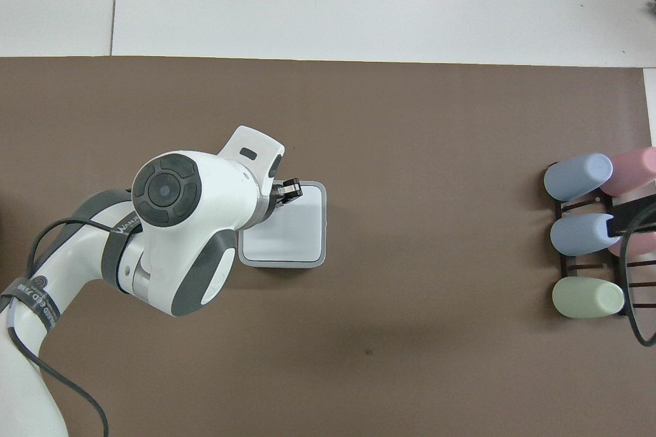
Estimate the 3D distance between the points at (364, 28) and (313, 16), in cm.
11.4
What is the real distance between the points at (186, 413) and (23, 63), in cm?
80.2
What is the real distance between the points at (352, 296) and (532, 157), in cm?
47.1
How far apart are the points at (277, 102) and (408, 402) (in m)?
0.659
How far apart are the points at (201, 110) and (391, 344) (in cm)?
61.6
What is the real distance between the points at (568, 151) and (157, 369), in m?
0.939
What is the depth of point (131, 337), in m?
0.849
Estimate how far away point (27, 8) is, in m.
0.950
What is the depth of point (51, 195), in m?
0.885
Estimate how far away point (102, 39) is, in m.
0.936
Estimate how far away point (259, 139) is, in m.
0.541
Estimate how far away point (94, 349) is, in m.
0.839
